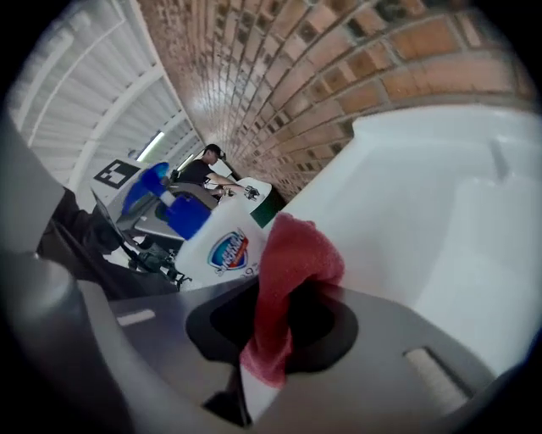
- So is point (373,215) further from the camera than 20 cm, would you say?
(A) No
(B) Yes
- A
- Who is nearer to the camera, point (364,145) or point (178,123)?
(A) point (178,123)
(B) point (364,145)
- B
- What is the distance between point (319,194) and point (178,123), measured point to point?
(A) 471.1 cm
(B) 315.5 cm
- A
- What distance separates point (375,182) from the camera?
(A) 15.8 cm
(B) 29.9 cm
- A
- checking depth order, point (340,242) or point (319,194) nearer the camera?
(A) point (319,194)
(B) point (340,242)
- B
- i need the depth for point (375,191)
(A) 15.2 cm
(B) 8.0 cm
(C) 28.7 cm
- A
